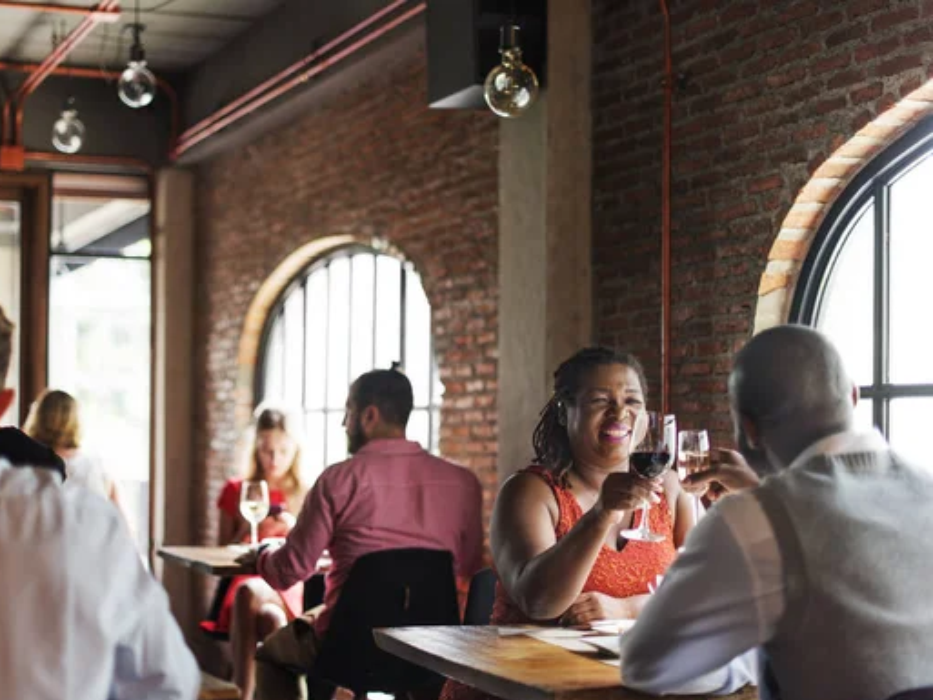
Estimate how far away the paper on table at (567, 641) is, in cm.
310.6
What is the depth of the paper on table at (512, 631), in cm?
331.2
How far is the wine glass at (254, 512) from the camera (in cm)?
582.0
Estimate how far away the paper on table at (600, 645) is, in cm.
299.6
